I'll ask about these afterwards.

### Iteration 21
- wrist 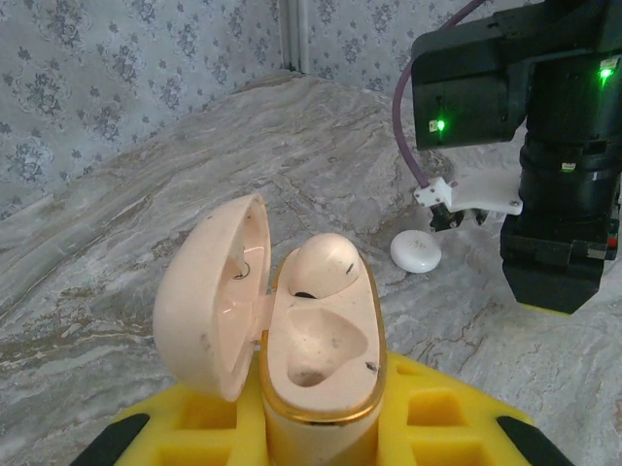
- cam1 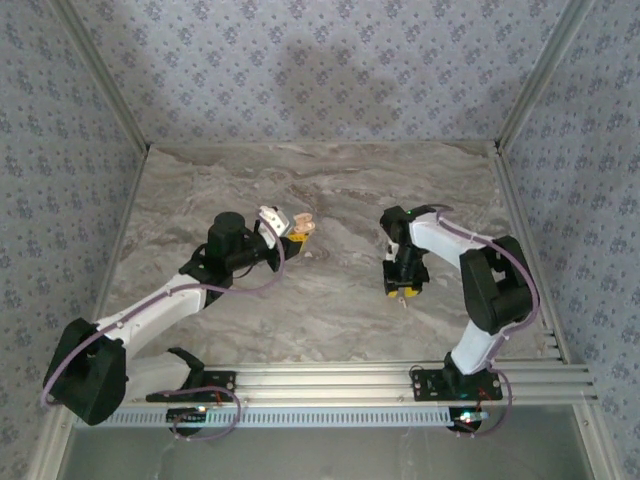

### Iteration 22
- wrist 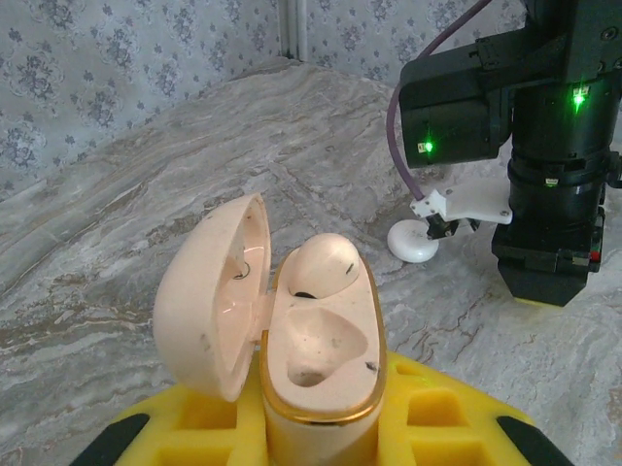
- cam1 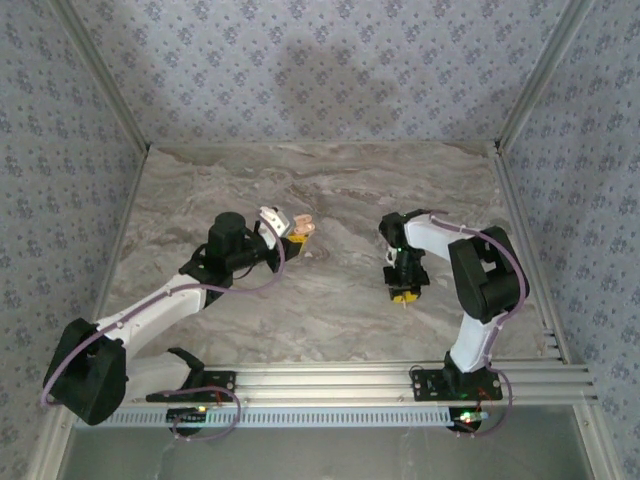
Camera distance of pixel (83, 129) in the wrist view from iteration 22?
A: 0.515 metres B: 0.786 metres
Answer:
A

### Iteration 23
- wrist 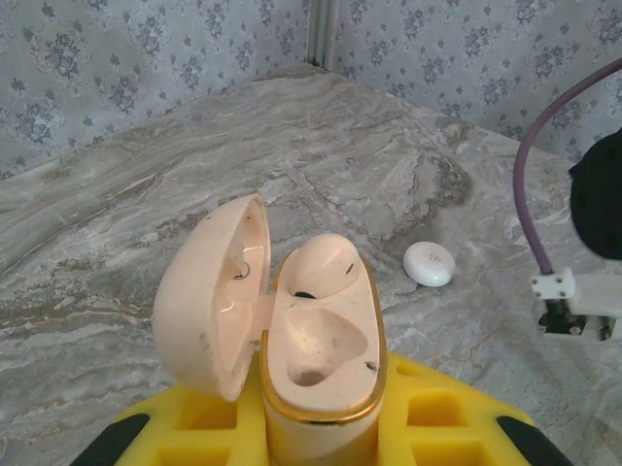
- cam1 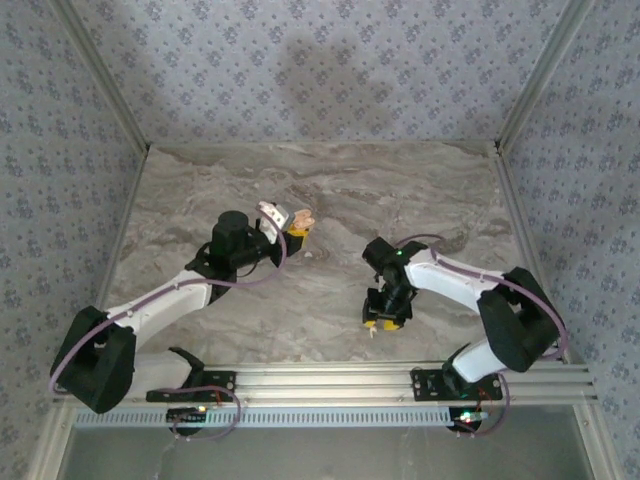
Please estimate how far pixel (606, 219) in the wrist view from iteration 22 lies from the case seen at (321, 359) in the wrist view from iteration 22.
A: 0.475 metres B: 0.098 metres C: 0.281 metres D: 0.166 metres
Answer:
A
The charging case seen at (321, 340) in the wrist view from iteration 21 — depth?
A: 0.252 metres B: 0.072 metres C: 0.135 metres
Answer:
B
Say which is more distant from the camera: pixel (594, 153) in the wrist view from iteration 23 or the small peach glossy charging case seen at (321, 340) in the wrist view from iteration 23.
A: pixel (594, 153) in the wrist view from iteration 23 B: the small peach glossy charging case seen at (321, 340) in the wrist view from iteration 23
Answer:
A
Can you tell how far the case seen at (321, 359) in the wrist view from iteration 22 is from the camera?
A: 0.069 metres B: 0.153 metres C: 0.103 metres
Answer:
A
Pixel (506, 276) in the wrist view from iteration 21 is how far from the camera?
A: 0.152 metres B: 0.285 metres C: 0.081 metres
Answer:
B
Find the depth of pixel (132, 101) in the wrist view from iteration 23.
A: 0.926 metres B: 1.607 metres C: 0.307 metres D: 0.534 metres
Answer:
D
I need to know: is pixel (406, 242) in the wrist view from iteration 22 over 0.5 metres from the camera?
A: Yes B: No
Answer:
B
